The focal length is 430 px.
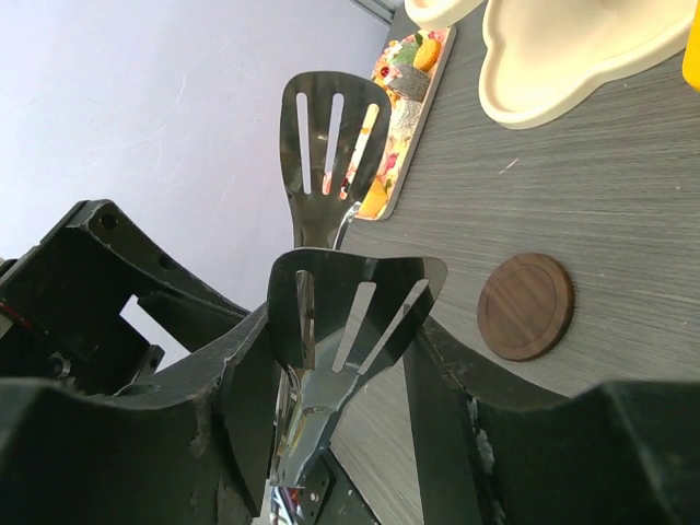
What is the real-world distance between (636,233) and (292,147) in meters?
0.252

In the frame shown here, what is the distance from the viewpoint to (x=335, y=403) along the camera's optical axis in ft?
0.490

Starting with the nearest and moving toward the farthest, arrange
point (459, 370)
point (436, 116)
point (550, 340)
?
point (459, 370) < point (550, 340) < point (436, 116)

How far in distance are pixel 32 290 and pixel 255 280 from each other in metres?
0.667

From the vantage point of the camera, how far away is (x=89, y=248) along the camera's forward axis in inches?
7.64

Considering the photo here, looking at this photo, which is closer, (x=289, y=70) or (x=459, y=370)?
(x=459, y=370)

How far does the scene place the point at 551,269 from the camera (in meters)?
0.329

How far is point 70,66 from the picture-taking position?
2.180 feet

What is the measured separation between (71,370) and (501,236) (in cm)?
34.1

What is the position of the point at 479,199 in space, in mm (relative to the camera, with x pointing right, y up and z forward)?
(130, 63, 435)

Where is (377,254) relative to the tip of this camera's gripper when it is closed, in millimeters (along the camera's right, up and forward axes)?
(38, 28, 431)

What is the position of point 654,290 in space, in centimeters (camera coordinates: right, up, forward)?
(19.1, -1.8, 26.7)

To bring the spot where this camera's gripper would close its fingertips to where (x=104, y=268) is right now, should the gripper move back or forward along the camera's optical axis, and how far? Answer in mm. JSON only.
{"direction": "forward", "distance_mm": 53}

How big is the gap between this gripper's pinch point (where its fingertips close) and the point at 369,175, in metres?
0.053

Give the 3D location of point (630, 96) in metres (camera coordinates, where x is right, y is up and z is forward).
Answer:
(0.212, 0.125, 0.322)

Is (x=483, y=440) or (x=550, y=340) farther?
(x=550, y=340)

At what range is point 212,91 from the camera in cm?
75.3

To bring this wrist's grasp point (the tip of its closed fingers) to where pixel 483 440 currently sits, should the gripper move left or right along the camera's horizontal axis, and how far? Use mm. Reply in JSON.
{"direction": "right", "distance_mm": 21}

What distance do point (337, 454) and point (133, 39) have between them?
70.9 centimetres

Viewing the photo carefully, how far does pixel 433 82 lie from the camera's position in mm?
566

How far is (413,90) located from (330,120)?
18.20 inches

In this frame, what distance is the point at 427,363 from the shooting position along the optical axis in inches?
4.03

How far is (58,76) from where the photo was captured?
66.1cm

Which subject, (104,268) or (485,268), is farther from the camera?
(485,268)

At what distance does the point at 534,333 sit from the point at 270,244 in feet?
1.972

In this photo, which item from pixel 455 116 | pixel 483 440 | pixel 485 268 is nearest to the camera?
pixel 483 440

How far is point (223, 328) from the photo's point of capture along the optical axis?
215 mm
